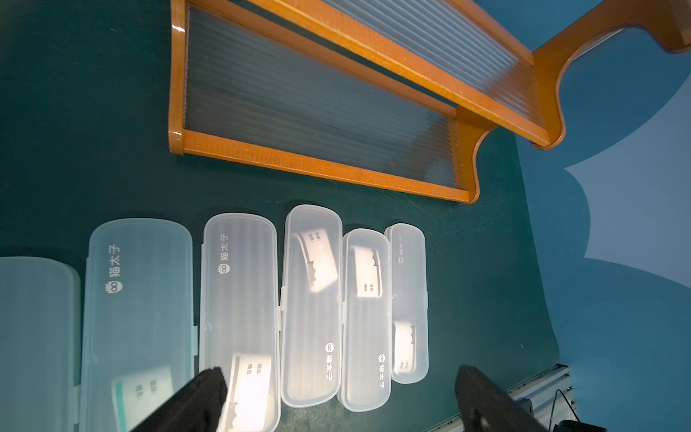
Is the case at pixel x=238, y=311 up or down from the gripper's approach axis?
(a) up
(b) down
(b) down
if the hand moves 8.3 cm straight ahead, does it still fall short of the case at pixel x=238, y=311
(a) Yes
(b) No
(a) Yes
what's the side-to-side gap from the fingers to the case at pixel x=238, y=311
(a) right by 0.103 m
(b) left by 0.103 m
(b) left by 0.103 m
